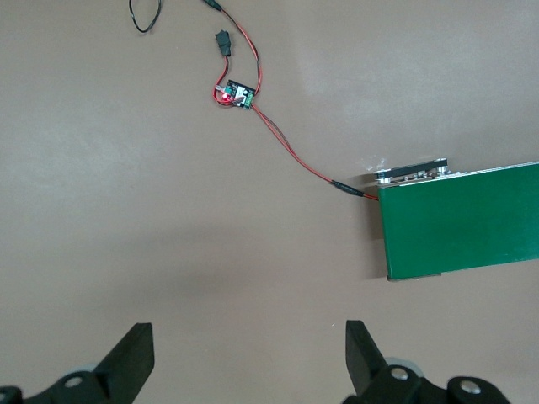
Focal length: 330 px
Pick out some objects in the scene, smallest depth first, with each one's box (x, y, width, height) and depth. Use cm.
green circuit board panel: [379, 162, 160, 118], 49.9 cm
black wire connector: [216, 30, 16, 26], 53.1 cm
small green circuit board: [224, 80, 31, 29], 54.4 cm
black wire connector: [330, 180, 35, 17], 56.7 cm

